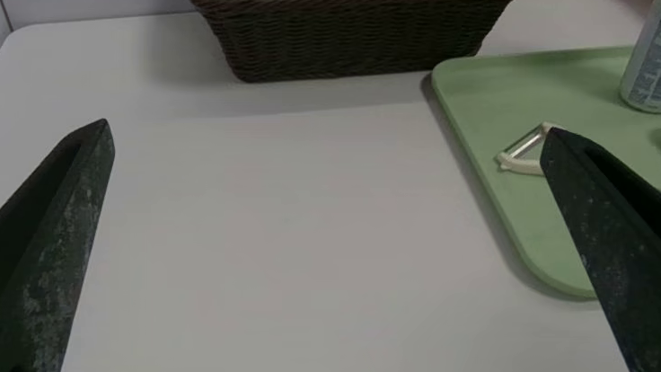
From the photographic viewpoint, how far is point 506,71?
0.55 metres

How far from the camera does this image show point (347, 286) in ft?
1.23

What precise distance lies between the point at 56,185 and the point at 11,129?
1.509 ft

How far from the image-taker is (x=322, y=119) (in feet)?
1.64

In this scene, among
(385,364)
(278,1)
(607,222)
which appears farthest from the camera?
(278,1)

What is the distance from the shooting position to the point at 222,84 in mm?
539

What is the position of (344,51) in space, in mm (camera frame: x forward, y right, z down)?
(512, 11, -119)

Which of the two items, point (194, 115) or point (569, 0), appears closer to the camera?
point (194, 115)

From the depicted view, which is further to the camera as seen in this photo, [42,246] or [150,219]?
[150,219]

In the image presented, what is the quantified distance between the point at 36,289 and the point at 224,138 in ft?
1.34

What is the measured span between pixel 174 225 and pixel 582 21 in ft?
1.60

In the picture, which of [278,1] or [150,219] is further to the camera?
[278,1]

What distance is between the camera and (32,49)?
588mm

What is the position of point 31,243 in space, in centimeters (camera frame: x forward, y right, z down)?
(8.2, -4.4, 0.9)

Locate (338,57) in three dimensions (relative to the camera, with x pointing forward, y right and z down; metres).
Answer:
(0.518, 0.006, -0.115)

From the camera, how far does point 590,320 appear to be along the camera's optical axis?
0.36 m

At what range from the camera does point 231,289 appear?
0.37 m

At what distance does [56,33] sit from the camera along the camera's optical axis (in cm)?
61.1

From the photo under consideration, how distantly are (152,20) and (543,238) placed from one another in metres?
0.47

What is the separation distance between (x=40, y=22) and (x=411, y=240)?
495mm

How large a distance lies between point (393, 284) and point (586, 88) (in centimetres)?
28.7

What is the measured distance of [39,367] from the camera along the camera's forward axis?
3.17 inches

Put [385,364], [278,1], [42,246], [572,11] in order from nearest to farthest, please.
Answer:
[42,246]
[385,364]
[278,1]
[572,11]
